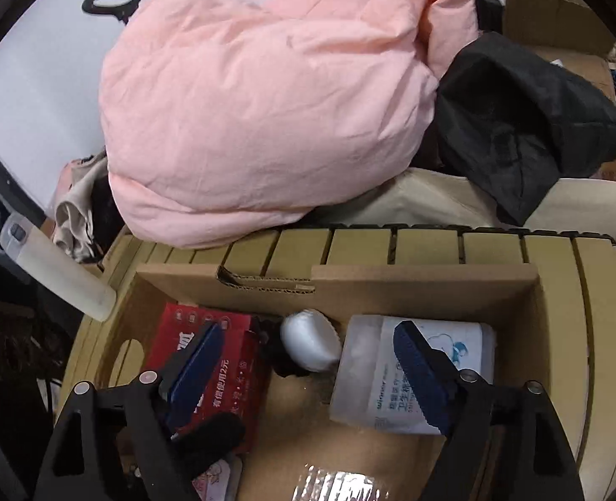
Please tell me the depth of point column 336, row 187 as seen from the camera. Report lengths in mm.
Roughly 191 mm

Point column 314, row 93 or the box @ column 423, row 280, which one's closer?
The box @ column 423, row 280

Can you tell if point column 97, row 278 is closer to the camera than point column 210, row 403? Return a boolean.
False

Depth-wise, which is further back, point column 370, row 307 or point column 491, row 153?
Point column 491, row 153

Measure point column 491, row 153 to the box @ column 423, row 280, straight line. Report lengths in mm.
Roughly 146 mm

